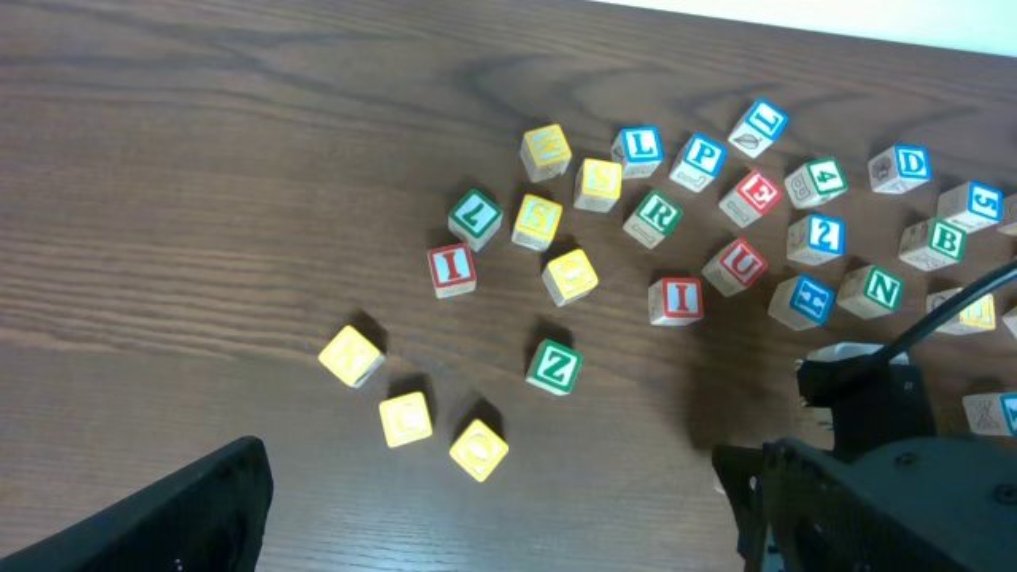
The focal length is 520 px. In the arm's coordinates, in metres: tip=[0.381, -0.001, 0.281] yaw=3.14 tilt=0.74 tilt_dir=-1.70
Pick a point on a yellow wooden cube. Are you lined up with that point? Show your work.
Yellow wooden cube: pixel (479, 452)
Spot straight below the gripper: (463, 442)
Gap right in the image ≈ 0.010 m
Gap up in the image ≈ -0.006 m
Image right, in the arm's axes = (cos(yaw), sin(yaw)) = (cos(3.14), sin(3.14)) = (-1.000, 0.002)
Image up, in the arm's axes = (-sin(yaw), cos(yaw)) = (-0.002, -1.000)
Move = gap right × image right + gap up × image up = 0.010 × (-1.000, 0.002) + (-0.006) × (-0.002, -1.000) = (-0.010, 0.006) m
Target = tip + move = (0.381, -0.001) + (-0.010, 0.006) = (0.371, 0.005) m
Distance to move = √((-0.010)² + 0.006²) = 0.012 m
Lined up (within 0.02 m)? 0.012 < 0.02, so yes
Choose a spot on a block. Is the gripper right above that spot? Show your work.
Block: pixel (760, 126)
Spot straight below the gripper: (463, 442)
Gap right in the image ≈ 0.237 m
Gap up in the image ≈ 0.252 m
Image right, in the arm's axes = (cos(yaw), sin(yaw)) = (cos(3.14), sin(3.14)) = (-1.000, 0.002)
Image up, in the arm's axes = (-sin(yaw), cos(yaw)) = (-0.002, -1.000)
Move = gap right × image right + gap up × image up = 0.237 × (-1.000, 0.002) + 0.252 × (-0.002, -1.000) = (-0.238, -0.252) m
Target = tip + move = (0.381, -0.001) + (-0.238, -0.252) = (0.143, -0.253) m
Distance to move = √((-0.238)² + (-0.252)²) = 0.347 m
Lined up (within 0.02 m)? 0.347 ≥ 0.02, so no
